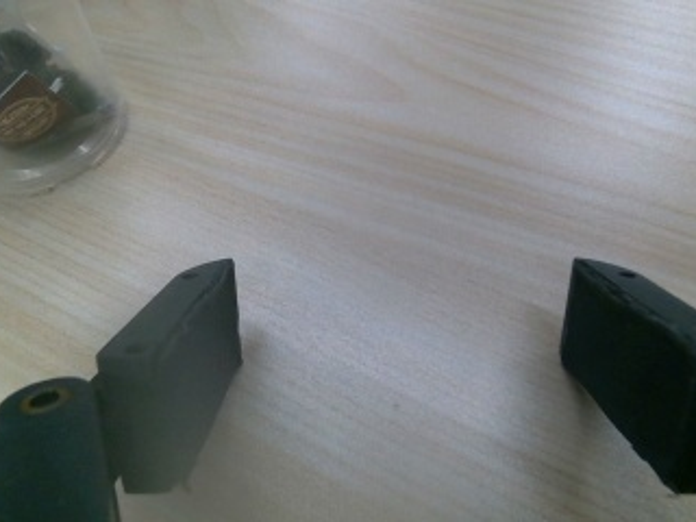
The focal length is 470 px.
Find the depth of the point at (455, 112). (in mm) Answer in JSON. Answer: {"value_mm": 144}
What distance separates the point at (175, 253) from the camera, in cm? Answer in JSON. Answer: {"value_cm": 12.1}
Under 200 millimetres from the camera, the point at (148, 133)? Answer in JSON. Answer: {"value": true}
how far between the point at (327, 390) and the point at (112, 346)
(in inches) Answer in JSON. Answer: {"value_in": 2.0}
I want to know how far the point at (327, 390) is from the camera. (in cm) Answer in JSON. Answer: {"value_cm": 10.3}
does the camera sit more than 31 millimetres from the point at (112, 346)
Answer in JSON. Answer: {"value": true}
